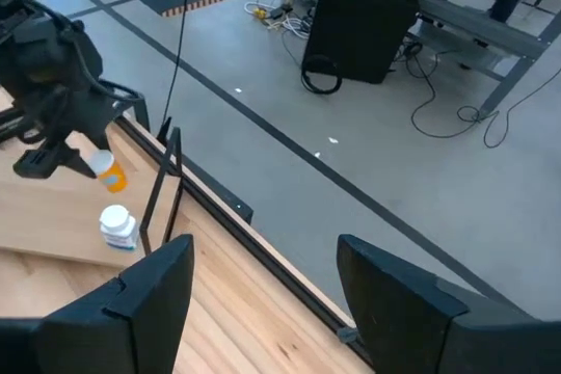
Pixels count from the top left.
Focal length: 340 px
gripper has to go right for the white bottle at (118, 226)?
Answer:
No
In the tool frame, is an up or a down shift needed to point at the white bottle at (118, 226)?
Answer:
Move the gripper down.
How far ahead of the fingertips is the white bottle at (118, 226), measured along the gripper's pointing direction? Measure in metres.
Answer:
0.358 m or so.
